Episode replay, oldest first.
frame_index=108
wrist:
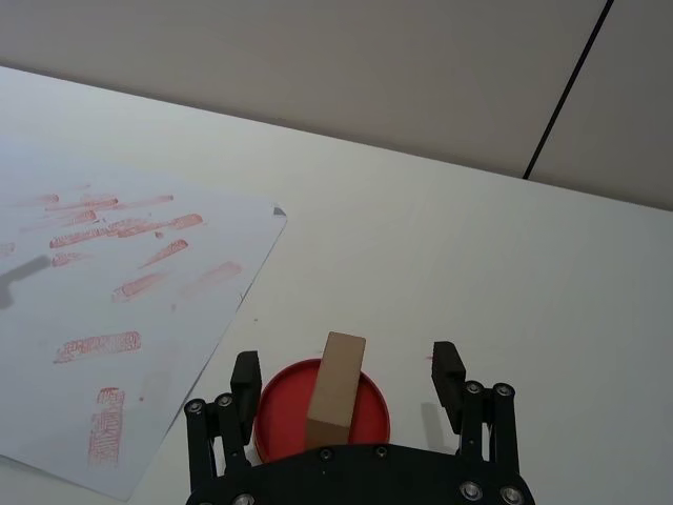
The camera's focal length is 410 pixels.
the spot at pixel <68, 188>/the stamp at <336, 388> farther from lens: spot at pixel <68, 188>
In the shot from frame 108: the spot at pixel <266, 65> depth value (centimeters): 39.9
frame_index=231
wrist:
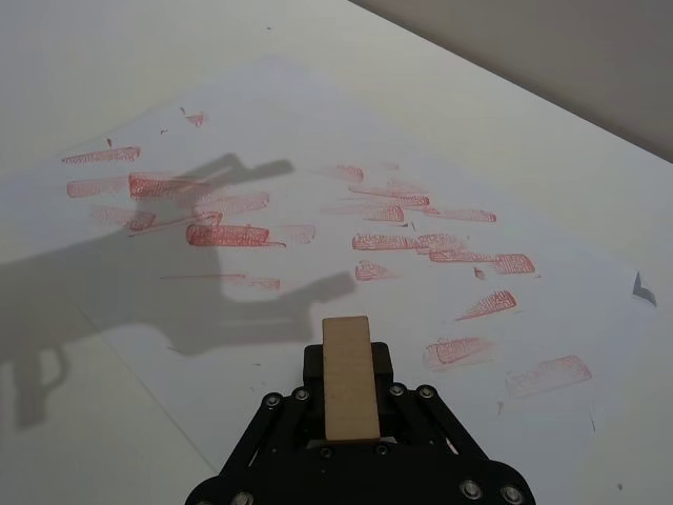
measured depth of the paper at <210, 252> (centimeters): 21.1
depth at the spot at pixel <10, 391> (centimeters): 17.5
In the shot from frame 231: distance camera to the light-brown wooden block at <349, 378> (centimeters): 13.9
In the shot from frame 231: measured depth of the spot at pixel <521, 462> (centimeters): 17.3
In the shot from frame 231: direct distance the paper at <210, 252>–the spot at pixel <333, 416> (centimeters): 11.6
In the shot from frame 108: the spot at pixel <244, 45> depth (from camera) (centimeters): 39.2
